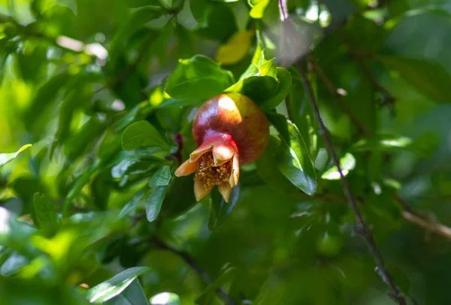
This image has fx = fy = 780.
The straight-line distance between the sunlit leaf near (114, 285) and the thin twig near (337, 96) is 22.0 cm.
Of the two, the thin twig near (337, 96) and the young pomegranate, the farther is the thin twig.
Of the surface at (229, 26) and the sunlit leaf near (114, 285), the more remote from the camera is the surface at (229, 26).
Of the surface at (430, 202) and the surface at (71, 154), nearest the camera position is the surface at (71, 154).
The distance from the camera to the surface at (87, 74) comes out to 52.5 cm.
